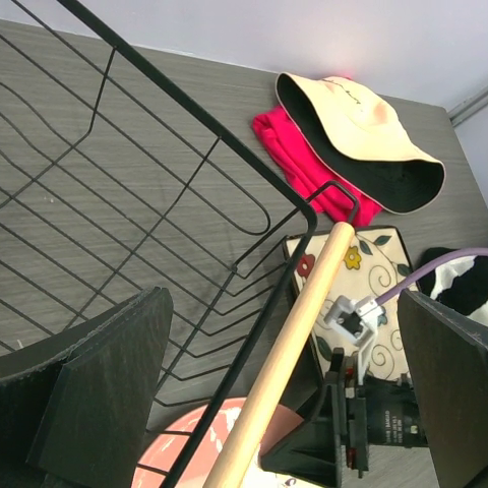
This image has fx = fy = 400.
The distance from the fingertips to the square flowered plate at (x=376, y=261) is 17 inches.
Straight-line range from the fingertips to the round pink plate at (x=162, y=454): 12 inches.
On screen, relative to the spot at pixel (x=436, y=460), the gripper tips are higher.
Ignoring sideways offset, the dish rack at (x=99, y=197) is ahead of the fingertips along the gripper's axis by 9 inches.
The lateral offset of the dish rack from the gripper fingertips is 8 inches to the left.
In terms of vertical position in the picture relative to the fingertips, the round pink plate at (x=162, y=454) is further down.
